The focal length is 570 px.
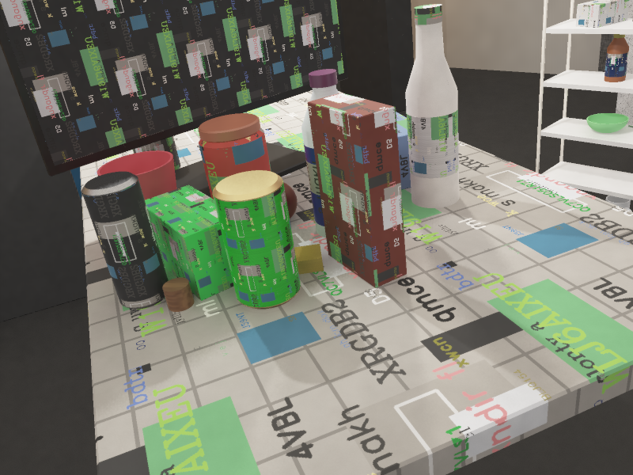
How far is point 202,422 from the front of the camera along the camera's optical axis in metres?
0.429

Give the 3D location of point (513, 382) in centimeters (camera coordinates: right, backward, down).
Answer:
(14.7, -42.3, 10.8)

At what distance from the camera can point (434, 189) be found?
0.691 m

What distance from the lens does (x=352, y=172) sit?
0.522 metres

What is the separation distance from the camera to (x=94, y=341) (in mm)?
543

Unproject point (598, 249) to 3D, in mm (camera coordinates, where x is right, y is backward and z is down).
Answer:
(283, -570, 12)

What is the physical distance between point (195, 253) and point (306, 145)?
174 millimetres

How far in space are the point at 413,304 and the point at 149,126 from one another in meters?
0.471

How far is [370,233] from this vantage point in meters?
0.532

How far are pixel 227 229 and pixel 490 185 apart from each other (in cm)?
38.5

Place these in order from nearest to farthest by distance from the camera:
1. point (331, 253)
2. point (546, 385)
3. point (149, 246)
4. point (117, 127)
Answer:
point (546, 385) → point (149, 246) → point (331, 253) → point (117, 127)

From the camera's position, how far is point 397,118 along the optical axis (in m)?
0.805

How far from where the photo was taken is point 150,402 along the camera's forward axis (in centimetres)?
45.6

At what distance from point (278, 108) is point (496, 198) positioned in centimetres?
66.1

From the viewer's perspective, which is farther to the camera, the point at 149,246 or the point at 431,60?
the point at 431,60

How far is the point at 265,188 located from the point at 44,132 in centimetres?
36.5

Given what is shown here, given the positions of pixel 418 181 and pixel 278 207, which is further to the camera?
pixel 418 181

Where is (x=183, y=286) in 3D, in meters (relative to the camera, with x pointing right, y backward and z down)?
(-0.133, -0.565, 0.049)

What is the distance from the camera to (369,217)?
52.5cm

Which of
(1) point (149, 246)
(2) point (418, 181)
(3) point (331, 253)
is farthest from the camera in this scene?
(2) point (418, 181)

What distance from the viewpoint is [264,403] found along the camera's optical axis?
438 mm

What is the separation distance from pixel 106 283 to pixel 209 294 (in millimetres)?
139
